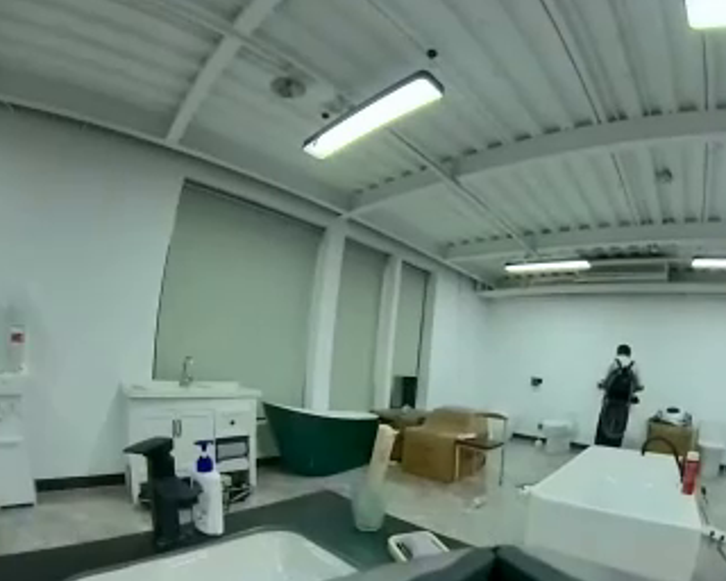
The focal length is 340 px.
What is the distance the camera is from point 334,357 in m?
3.793

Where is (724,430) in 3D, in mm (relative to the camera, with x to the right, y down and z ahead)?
(4110, 1416, 2241)

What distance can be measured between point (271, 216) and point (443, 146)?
1769 mm

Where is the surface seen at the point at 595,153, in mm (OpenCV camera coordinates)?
(1400, -986, 1885)

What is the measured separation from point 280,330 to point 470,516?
8.069 feet

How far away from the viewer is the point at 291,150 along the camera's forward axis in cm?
308.4

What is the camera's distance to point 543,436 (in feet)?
12.257

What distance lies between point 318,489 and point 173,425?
3.880ft

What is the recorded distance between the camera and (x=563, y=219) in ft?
10.452

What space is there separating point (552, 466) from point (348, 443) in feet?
7.382

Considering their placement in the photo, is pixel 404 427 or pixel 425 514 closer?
pixel 425 514

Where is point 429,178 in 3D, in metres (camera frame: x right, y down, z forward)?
(0.528, -0.974, 2.960)

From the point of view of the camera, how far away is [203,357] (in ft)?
9.847

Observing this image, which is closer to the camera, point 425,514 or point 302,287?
point 425,514

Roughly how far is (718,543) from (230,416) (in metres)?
3.568

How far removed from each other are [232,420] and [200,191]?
76.55 inches

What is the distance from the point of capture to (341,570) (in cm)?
43.4

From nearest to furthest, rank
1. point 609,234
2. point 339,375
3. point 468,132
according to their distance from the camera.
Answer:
point 468,132
point 609,234
point 339,375

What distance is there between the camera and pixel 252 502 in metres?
2.200

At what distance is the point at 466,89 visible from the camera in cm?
204.7

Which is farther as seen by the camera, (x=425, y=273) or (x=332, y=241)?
(x=425, y=273)

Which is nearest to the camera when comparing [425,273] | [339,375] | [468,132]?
[468,132]

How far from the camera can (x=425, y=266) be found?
15.356ft
